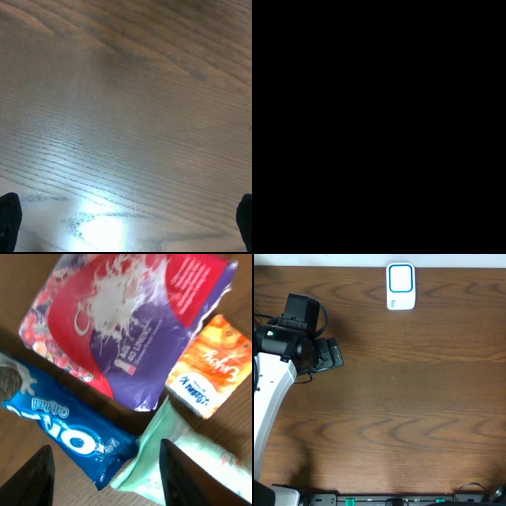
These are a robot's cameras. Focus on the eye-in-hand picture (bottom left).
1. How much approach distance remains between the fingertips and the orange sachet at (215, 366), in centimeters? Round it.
10cm
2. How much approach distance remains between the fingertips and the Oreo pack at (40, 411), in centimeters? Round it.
9cm
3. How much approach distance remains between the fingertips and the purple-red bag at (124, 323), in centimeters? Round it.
10cm
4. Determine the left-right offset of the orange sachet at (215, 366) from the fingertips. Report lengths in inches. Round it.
right: 4in
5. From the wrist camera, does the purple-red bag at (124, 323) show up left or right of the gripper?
right
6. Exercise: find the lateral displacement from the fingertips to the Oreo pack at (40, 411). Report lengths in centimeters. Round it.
left: 5cm
